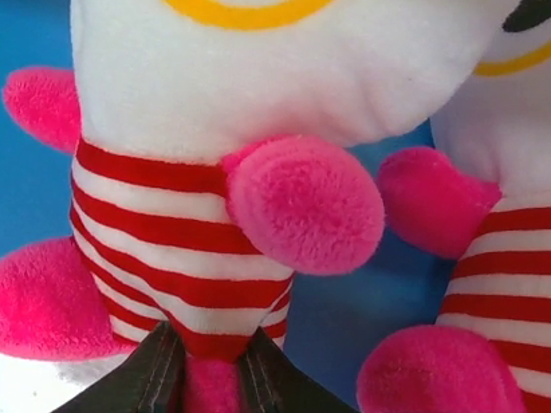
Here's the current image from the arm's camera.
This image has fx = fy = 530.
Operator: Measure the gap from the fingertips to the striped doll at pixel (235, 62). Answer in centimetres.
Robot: 7.5
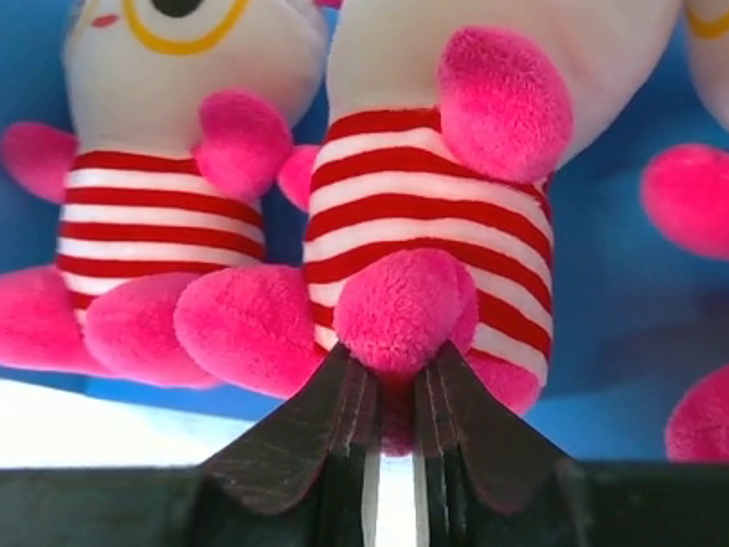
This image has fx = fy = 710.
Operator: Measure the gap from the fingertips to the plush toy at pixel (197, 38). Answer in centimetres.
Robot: 14.3
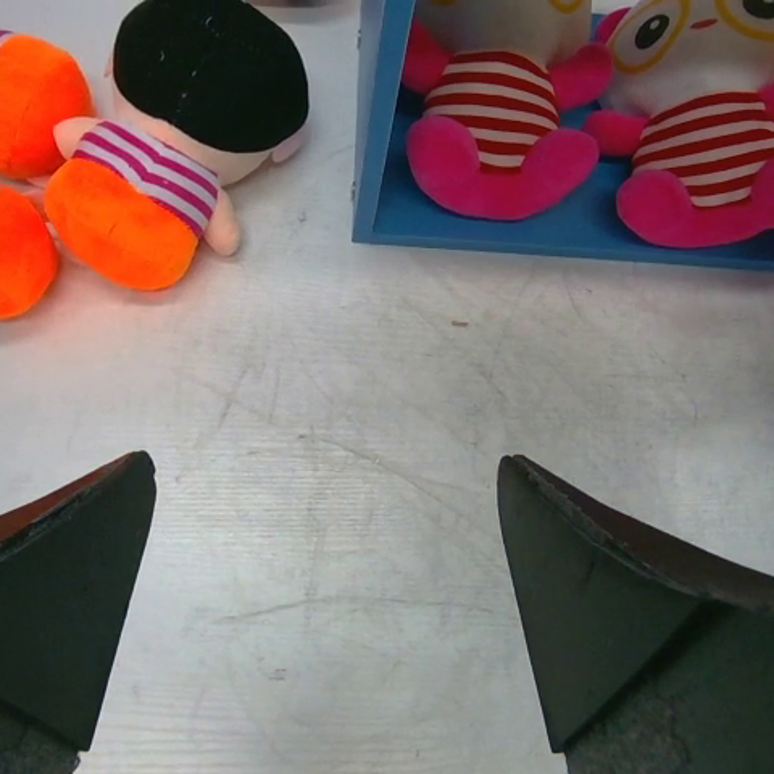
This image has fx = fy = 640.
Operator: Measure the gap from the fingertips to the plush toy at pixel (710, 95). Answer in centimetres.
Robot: 35.4
